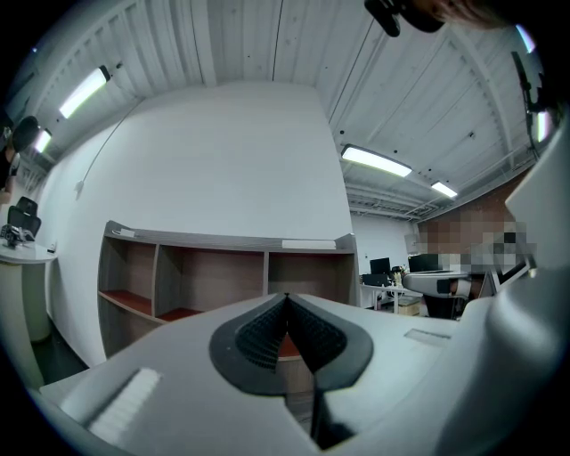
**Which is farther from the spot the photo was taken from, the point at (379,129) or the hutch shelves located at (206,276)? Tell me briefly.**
The point at (379,129), I'd say.

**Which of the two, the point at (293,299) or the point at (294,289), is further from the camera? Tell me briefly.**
The point at (294,289), by depth.

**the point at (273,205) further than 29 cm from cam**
Yep.

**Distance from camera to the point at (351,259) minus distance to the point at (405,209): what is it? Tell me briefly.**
Approximately -300.9 cm.

